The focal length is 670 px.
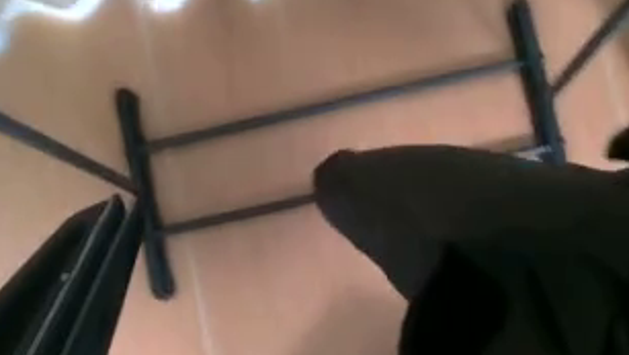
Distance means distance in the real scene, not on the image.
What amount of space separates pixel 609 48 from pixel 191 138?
79.8 centimetres

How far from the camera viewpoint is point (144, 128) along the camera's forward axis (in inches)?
51.24

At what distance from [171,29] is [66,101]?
24.4 cm

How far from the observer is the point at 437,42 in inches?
50.85

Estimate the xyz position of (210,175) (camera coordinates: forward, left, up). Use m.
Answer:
(1.275, 0.196, 0.003)

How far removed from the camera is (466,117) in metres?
1.26

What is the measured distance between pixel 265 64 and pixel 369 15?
22.0cm

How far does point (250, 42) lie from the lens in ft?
4.33

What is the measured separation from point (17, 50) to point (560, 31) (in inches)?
41.11

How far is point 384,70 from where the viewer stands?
128.9cm

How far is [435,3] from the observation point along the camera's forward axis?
4.288 feet

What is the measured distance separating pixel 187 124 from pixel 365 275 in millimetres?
442

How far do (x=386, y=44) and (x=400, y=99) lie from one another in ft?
0.36

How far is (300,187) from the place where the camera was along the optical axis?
1.26 meters

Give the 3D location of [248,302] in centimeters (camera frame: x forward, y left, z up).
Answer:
(122.2, 12.0, -22.9)

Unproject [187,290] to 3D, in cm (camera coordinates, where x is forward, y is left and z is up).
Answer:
(123.4, 23.4, -20.8)

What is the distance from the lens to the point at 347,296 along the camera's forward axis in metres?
1.21

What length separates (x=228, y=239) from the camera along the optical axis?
4.098ft
